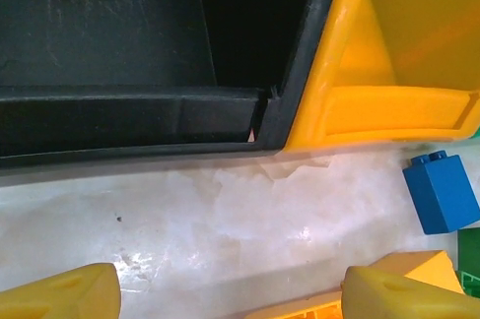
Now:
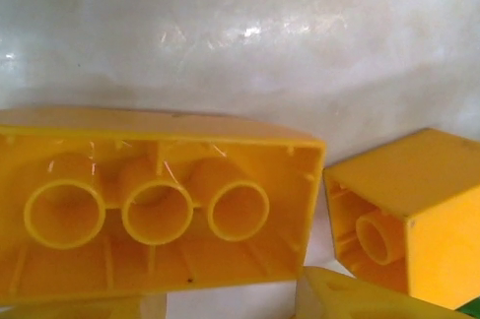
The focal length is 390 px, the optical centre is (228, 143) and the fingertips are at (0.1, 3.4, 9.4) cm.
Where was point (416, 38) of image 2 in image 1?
[367, 204]
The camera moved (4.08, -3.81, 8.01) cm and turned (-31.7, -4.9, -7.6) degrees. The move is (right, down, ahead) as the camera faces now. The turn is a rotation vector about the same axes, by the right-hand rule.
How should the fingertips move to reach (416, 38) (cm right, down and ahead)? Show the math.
In image 1: (367, 204)
Lens distortion: small, but the point shifts too little to triangulate reliably
Depth by eye: about 10.6 cm
Right of the camera = (x - centre x) * depth / focal length = (416 - 228) * 10.6 / 390 = 5.1 cm
Down from the camera = (y - centre y) * depth / focal length = (38 - 143) * 10.6 / 390 = -2.9 cm
From the fingertips = (right, down, depth) - fingertips = (5.1, -2.9, 10.6) - (0.1, 3.4, 9.4) = (5.0, -6.3, 1.2) cm
Between the fingers? no
